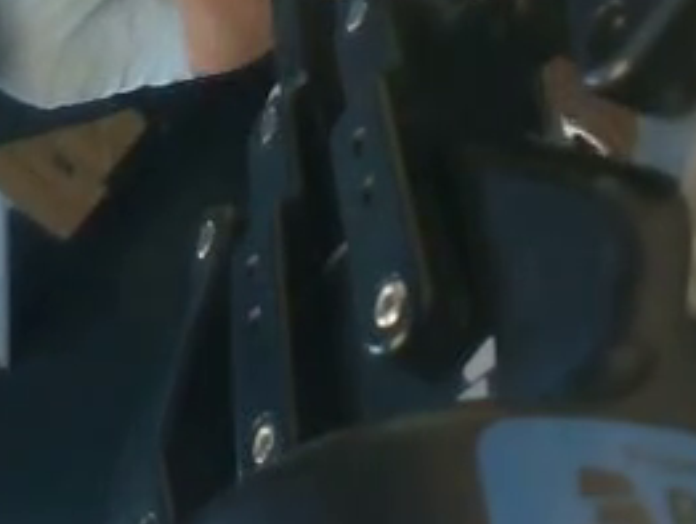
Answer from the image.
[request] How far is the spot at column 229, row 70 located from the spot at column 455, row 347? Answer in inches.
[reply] Roughly 62.2 inches in a straight line.
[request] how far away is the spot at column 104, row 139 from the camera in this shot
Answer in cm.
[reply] The spot at column 104, row 139 sits about 308.2 centimetres away.
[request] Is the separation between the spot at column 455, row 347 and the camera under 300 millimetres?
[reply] Yes.
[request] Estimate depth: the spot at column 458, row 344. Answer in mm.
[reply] Looks like 146 millimetres.
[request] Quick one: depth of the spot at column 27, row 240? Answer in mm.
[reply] It's about 3267 millimetres away.
